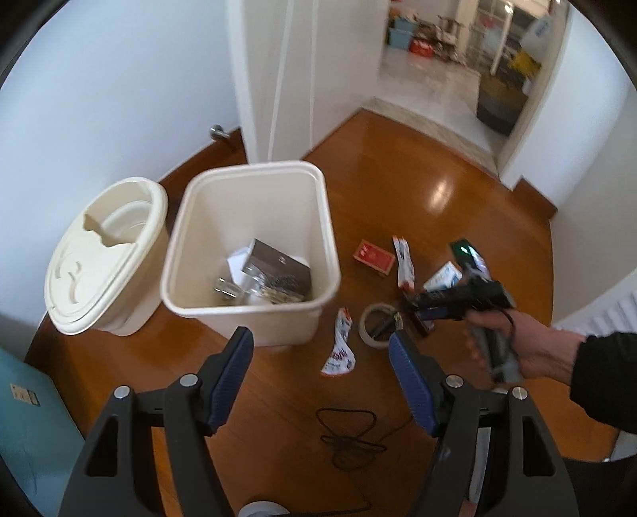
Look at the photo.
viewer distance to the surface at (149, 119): 44.4 centimeters
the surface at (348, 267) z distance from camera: 58.5 centimeters
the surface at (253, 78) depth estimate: 37.1 centimeters
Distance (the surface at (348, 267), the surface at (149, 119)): 65.7 centimeters
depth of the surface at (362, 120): 96.2 centimeters
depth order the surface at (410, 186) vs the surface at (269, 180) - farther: the surface at (410, 186)
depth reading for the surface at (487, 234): 66.2 centimeters
